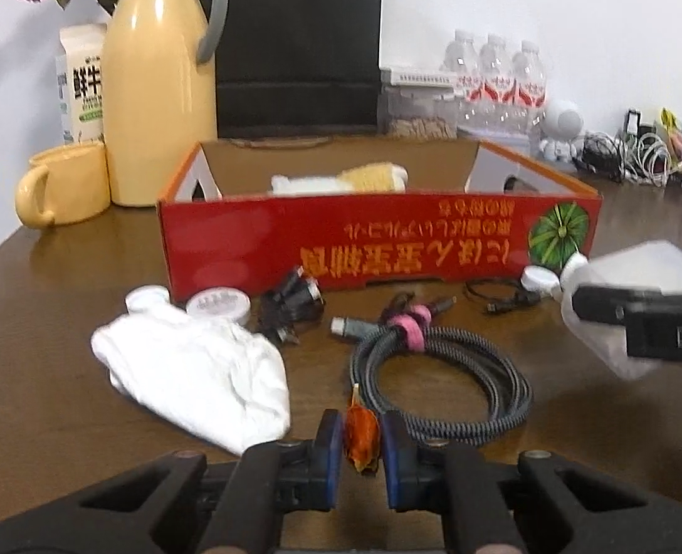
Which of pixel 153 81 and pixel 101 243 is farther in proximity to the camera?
pixel 153 81

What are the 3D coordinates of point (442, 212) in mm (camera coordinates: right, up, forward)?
(67, 44, 306)

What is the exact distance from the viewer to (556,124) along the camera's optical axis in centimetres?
73.6

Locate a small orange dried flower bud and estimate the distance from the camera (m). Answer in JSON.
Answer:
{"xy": [361, 432], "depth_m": 0.133}

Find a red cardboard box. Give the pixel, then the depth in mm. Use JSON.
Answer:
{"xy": [379, 245], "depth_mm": 310}

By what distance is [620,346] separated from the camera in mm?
192

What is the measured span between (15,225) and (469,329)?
2.704ft

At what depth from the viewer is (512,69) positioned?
28.53 inches

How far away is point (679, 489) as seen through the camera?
0.523 feet

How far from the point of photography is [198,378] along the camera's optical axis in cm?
21.1

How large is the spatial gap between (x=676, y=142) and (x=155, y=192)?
0.961m

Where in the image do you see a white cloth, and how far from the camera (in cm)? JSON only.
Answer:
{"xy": [197, 371], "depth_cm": 21.5}

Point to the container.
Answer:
[642, 277]

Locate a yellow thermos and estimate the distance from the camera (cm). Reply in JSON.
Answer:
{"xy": [160, 83], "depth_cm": 44.7}

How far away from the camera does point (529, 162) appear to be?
426 millimetres

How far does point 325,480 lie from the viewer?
0.300 feet

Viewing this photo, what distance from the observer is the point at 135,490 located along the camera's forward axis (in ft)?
0.261

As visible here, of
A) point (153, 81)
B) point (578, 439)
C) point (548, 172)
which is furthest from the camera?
point (153, 81)

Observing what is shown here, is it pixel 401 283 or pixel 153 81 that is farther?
pixel 153 81

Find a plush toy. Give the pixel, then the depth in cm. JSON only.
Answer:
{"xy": [341, 180], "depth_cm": 37.4}

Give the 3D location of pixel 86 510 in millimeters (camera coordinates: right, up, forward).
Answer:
(-44, -38, 64)

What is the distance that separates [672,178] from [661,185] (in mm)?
50

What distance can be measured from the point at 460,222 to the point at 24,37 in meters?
0.774
